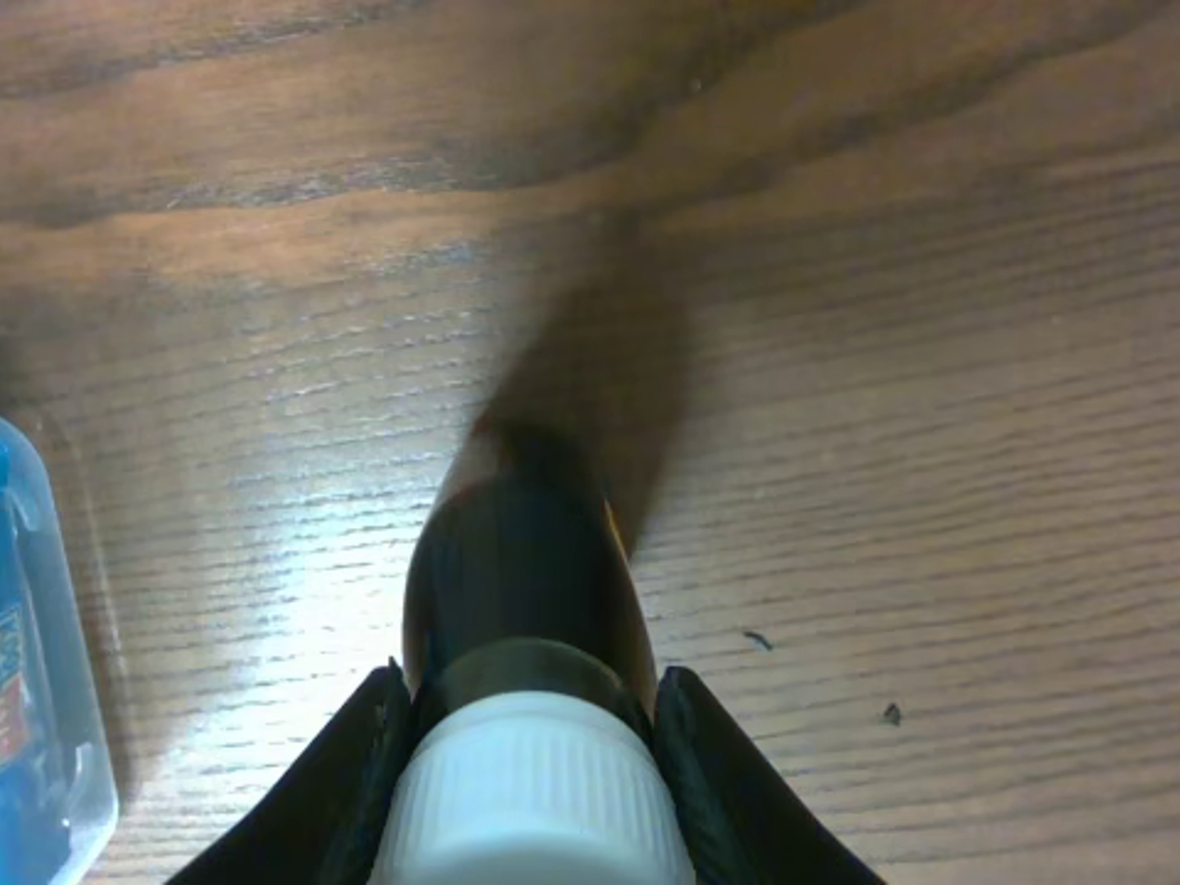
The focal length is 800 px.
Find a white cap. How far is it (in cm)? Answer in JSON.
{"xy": [532, 800], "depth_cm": 6.6}
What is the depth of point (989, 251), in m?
0.155
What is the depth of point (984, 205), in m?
0.153
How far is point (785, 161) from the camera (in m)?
0.154
